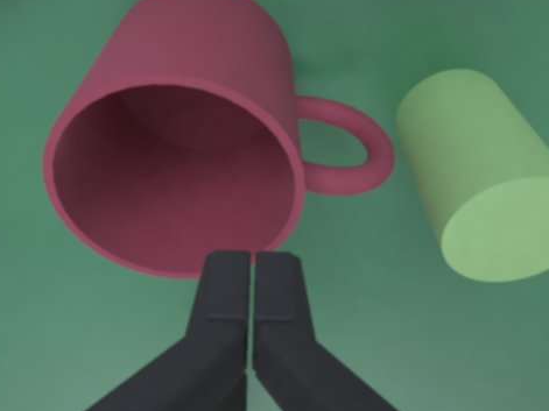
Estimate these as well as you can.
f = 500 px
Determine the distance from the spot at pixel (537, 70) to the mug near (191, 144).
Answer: 0.159 m
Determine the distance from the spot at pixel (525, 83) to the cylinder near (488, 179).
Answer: 0.086 m
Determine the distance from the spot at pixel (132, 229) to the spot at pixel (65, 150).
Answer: 0.041 m
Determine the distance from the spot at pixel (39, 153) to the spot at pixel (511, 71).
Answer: 0.224 m
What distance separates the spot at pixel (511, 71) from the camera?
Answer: 0.219 m
